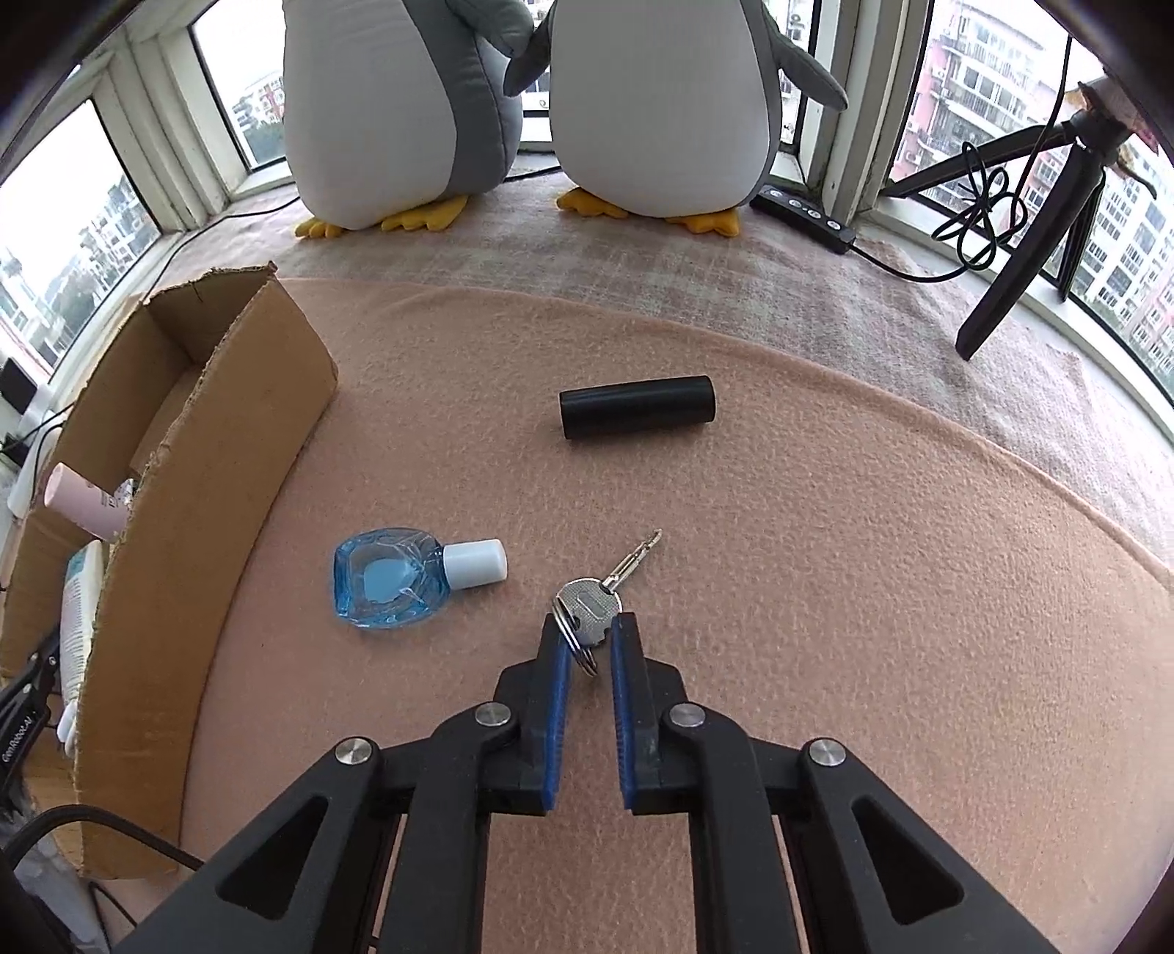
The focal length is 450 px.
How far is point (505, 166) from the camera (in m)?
0.217
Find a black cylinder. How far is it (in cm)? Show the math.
Pixel: (670, 402)
Opposite edges: (561, 416), (714, 396)
Span in pixels = √((714 − 561)² + (416 − 396)²) = 154 px
Real span ≈ 5.2 cm
Distance = focal length × real span / span in pixels = 450 × 5.2 / 154 = 15.2 cm
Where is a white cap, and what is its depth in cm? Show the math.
Pixel: (470, 564)
Opposite edges: (444, 568), (506, 558)
Span in pixels = √((506 − 444)² + (568 − 558)²) = 63 px
Real span ≈ 1.8 cm
Distance = focal length × real span / span in pixels = 450 × 1.8 / 63 = 12.9 cm
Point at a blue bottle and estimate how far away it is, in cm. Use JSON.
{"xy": [393, 577], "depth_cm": 12.6}
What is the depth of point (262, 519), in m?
0.145
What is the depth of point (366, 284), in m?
0.208
